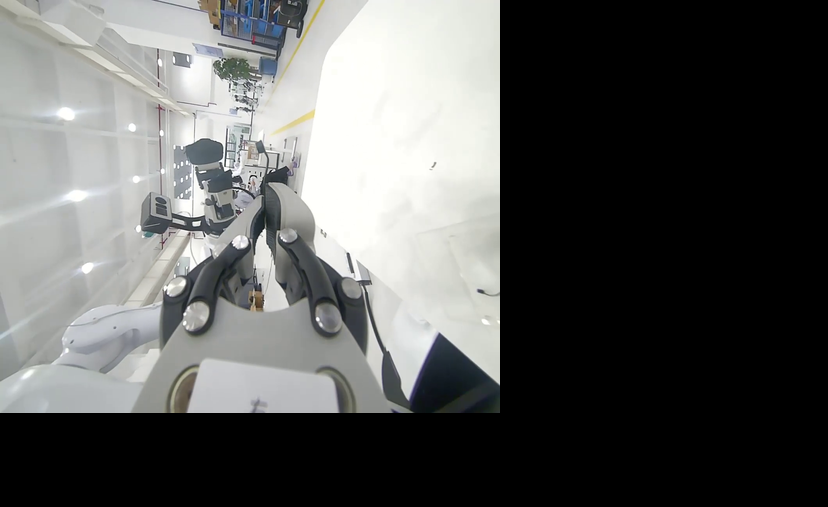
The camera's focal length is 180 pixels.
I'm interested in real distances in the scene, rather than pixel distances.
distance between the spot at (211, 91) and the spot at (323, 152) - 7.74 m
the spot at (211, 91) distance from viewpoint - 6.88 m
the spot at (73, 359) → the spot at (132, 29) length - 6.34 m
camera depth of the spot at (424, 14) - 0.28 m
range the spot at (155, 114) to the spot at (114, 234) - 4.48 m
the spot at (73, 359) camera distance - 0.35 m
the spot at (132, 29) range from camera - 4.15 m
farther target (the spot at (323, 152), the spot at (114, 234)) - the spot at (114, 234)
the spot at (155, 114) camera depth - 6.57 m
